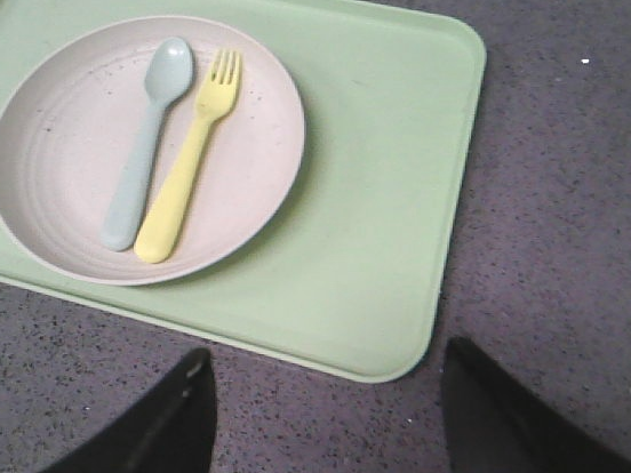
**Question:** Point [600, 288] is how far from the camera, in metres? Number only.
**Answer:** 0.332

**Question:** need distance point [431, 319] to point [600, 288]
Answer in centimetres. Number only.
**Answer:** 10.6

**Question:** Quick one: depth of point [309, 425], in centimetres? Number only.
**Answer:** 31.0

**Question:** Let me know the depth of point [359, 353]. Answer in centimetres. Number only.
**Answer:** 31.8

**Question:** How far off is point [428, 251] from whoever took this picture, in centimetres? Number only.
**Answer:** 34.2

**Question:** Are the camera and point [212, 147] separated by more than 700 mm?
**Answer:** Nope.

